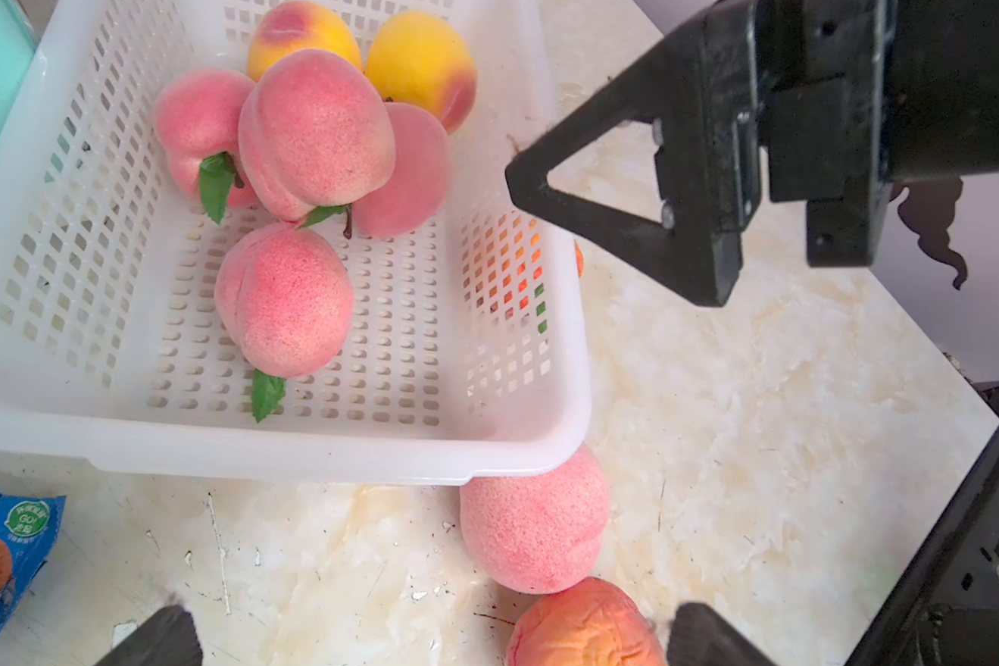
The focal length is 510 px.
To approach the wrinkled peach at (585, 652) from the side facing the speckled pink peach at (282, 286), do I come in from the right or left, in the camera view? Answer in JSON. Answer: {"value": "left"}
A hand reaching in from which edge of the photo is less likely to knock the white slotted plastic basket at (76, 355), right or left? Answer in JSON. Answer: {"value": "right"}
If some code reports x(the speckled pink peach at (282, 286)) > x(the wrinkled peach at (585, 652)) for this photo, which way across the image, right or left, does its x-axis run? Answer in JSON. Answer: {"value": "left"}
